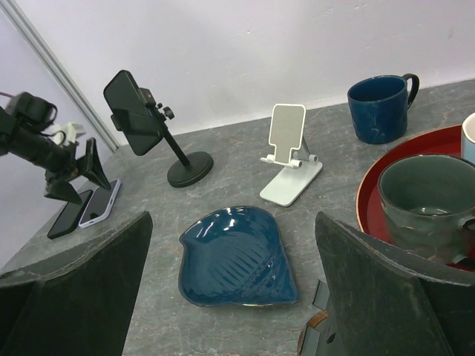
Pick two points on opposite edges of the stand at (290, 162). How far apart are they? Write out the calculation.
Actual size ≈ 15.4 cm
Edge pixels: (290, 204), (292, 105)
Apparent size = √((292 − 290)² + (204 − 105)²) = 99 px
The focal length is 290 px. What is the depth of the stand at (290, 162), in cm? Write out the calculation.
Depth = focal length × actual size ÷ apparent size = 290 × 15.4 ÷ 99 = 45.1 cm
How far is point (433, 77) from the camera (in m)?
0.582
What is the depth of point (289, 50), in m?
0.638
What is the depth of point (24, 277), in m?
0.072
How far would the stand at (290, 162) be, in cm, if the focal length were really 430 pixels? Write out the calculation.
Depth = focal length × actual size ÷ apparent size = 430 × 15.4 ÷ 99 = 66.9 cm
